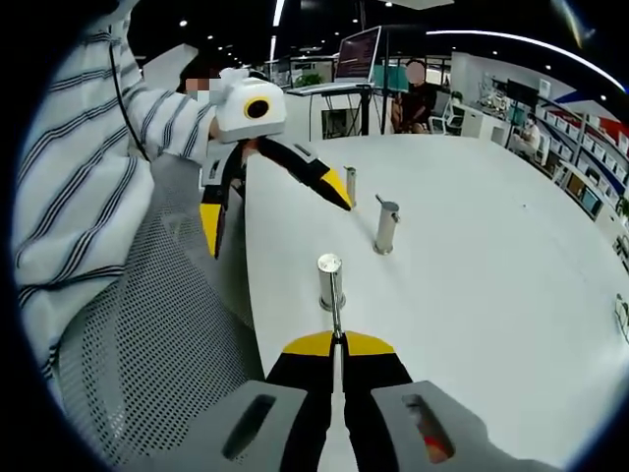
Q1. Would you say the spot at (x=402, y=305) lies more than 0.26 meters from where the camera is?
A1. no

Q2. The spot at (x=494, y=243) and the spot at (x=348, y=337): which is further from the camera?
A2. the spot at (x=494, y=243)

Q3. depth of the spot at (x=383, y=149)
(in m)
A3. 0.518 meters

Q4. Looking at this photo, what's the depth of the spot at (x=415, y=265)? (in m)
A4. 0.236 meters

Q5. Can you tell if the spot at (x=402, y=170) is more than 0.68 meters away from the camera?
A5. no

